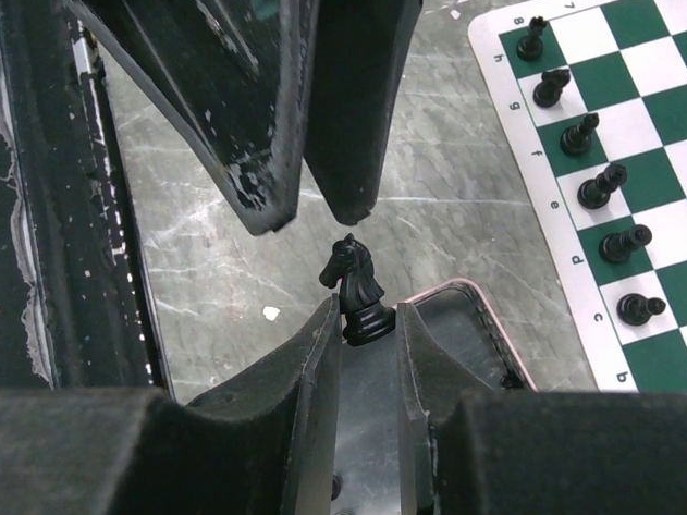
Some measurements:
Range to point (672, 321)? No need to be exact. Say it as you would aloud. two hundred sixty-six millimetres
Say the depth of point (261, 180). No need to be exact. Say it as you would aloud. one hundred fifteen millimetres
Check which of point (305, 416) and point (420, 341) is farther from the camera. point (420, 341)
